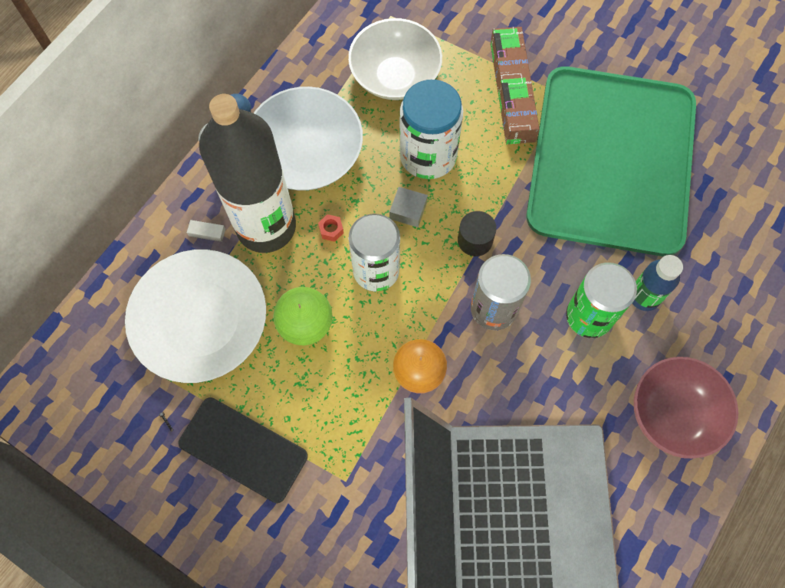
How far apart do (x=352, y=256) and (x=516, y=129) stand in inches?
12.86

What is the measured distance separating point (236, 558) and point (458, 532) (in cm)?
28.0

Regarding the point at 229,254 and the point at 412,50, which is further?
the point at 412,50

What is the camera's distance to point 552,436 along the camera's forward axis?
41.82 inches

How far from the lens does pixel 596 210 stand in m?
1.182

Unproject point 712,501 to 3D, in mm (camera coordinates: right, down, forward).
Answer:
(411, 267, 1045)

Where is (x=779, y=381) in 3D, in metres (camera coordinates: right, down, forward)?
(0.522, 0.118, 1.098)

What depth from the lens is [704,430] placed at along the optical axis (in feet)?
3.498

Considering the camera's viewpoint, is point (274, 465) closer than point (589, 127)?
Yes

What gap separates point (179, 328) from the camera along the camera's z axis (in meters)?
1.122

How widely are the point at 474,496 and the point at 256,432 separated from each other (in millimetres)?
294

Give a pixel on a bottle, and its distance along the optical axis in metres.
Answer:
(247, 175), 0.951 metres

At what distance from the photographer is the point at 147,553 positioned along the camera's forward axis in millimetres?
1155

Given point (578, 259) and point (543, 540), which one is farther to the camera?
point (578, 259)

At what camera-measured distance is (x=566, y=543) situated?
1017 millimetres

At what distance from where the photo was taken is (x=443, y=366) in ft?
3.457

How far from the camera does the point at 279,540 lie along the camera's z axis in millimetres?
1030

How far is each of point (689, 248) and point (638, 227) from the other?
77 mm
